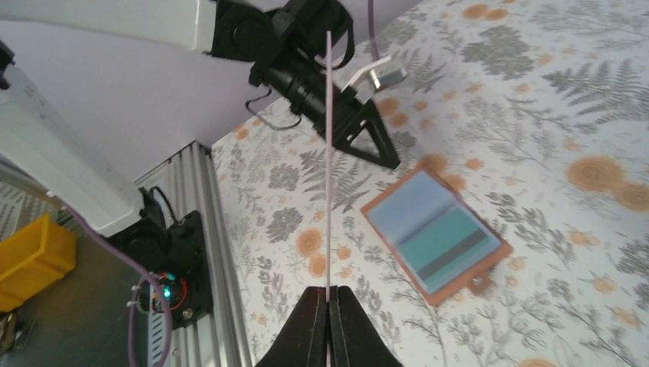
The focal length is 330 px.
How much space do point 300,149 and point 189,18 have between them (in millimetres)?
294

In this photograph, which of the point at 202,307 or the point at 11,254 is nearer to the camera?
the point at 202,307

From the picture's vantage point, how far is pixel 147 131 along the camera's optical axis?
26.94 inches

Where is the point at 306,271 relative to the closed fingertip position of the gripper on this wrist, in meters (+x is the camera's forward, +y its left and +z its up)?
(0.340, 0.028, -0.079)

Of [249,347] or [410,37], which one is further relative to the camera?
[410,37]

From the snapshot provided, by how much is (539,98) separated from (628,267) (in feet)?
0.74

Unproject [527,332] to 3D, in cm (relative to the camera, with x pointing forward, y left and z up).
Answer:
(29.9, -18.6, -13.4)

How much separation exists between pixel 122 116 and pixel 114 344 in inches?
16.34

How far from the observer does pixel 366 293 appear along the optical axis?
0.38 metres

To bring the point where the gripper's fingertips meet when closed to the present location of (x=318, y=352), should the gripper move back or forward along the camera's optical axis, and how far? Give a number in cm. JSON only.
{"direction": "back", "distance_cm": 2.8}

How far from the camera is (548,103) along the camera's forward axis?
412 millimetres

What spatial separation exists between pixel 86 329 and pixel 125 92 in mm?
427

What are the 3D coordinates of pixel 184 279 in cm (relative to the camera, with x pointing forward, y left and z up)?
(49.8, 21.5, -14.2)

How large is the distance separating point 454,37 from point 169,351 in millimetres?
661

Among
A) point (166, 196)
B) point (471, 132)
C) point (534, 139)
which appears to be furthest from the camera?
point (166, 196)

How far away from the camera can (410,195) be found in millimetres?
418

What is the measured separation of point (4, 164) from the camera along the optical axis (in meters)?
0.62

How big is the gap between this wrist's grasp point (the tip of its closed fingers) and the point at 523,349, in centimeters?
28.9

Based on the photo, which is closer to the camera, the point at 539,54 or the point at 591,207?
the point at 591,207

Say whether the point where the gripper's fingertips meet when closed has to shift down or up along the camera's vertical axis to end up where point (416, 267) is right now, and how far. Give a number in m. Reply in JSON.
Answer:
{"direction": "down", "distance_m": 0.056}

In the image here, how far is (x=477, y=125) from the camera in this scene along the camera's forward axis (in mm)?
441

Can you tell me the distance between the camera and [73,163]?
13.06 inches

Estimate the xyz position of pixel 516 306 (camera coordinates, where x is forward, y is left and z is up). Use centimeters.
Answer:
(31.4, -18.3, -11.6)

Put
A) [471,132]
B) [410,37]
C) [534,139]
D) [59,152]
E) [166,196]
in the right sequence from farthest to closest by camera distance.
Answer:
[166,196] > [410,37] > [471,132] > [534,139] > [59,152]

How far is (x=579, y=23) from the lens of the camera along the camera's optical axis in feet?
1.50

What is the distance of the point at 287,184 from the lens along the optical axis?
53.8 centimetres

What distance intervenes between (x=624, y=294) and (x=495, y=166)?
174 millimetres
